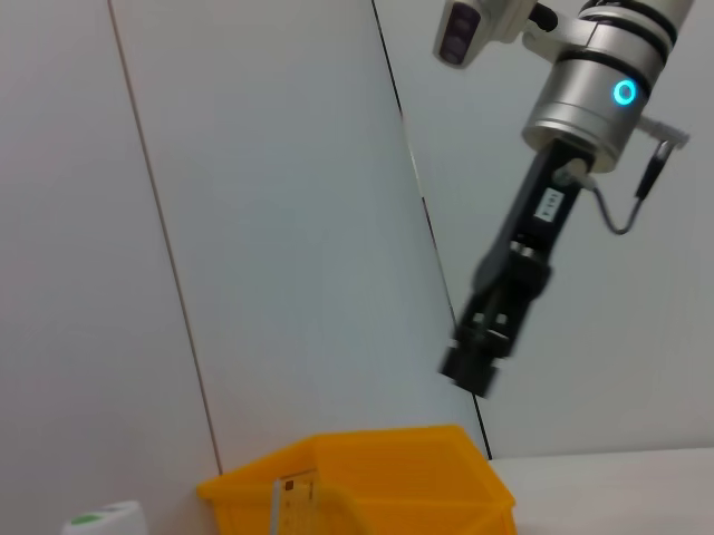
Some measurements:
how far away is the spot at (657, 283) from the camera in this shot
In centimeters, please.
73.9 centimeters
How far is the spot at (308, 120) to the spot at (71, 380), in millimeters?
400 millimeters
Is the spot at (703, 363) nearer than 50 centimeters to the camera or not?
no
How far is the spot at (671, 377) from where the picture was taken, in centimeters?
74.1 centimeters
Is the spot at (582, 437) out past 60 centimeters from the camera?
yes
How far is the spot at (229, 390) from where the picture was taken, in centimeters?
63.0 centimeters
